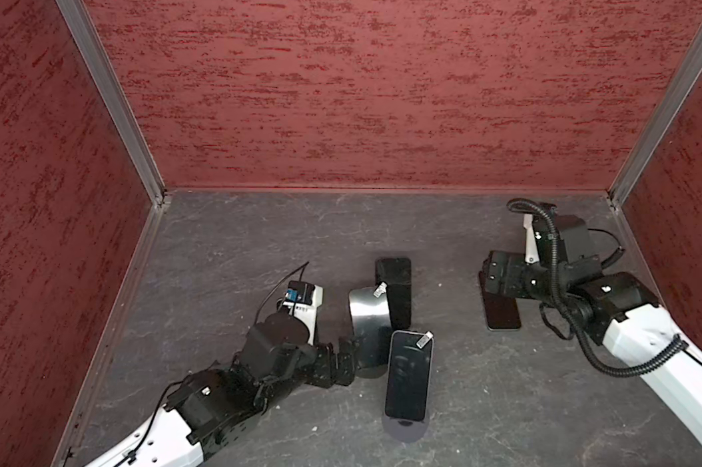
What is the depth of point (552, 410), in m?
0.891
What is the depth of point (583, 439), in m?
0.859
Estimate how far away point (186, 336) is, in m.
0.977
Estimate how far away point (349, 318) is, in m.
0.885
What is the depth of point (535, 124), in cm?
110.3
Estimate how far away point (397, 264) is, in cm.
93.7
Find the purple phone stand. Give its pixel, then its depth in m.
(406, 430), 0.860 m
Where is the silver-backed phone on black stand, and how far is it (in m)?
(369, 313), 0.891 m
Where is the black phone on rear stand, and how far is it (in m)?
(397, 274), 0.938 m
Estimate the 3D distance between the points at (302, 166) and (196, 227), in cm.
29.7
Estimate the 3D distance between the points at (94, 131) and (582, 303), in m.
0.968
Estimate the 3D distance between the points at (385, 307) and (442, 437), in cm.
25.0
